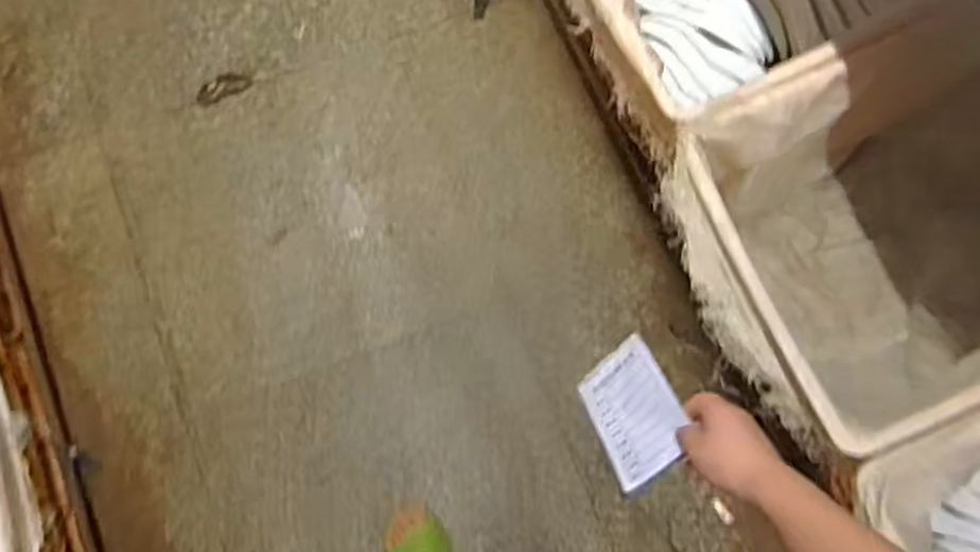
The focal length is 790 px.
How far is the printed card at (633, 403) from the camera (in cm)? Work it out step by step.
Opposite edges: (603, 358), (663, 471)
Real span: about 12.1 cm
Span in pixels = sqrt((663 - 603)^2 + (471 - 358)^2) = 128 px
Depth = focal length * real span / span in pixels = 790 * 12.1 / 128 = 74.7 cm
